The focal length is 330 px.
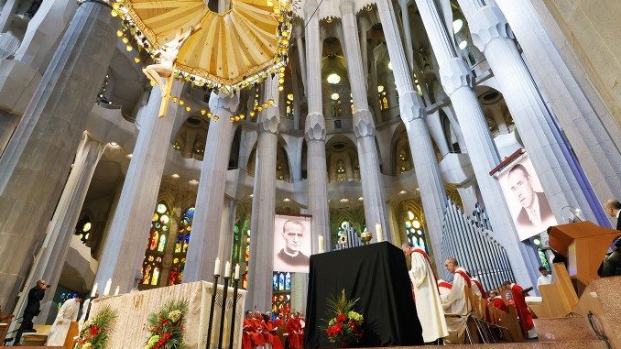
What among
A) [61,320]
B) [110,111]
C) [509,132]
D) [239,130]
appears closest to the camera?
[61,320]

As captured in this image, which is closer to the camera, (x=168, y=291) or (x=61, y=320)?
(x=168, y=291)

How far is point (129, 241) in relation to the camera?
416 inches

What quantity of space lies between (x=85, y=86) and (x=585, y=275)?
860 cm

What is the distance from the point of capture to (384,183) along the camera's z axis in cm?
2121

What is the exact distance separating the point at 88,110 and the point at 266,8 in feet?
13.7

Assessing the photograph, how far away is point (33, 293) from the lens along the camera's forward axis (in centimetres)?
669

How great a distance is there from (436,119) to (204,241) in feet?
48.9

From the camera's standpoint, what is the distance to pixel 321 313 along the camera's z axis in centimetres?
397

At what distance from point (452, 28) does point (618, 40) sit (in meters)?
16.1

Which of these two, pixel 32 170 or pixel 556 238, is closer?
pixel 556 238

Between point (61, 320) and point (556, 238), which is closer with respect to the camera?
point (556, 238)

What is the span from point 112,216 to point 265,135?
9.33 meters

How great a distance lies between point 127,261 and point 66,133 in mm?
5514

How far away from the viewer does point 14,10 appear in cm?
1441

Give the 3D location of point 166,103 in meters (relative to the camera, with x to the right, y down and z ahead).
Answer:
(-2.64, -1.29, 6.08)

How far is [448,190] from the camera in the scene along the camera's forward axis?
20156 millimetres

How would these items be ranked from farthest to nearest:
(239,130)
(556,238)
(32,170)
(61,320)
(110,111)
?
(239,130) → (110,111) → (61,320) → (32,170) → (556,238)

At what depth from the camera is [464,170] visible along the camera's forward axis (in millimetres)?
17456

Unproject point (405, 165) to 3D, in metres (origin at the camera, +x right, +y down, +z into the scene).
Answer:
(6.58, -0.63, 22.90)

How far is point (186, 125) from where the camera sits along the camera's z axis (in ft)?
70.8

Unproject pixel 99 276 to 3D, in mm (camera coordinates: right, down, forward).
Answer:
(-6443, 3107, 10041)

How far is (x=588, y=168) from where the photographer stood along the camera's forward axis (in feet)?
20.7
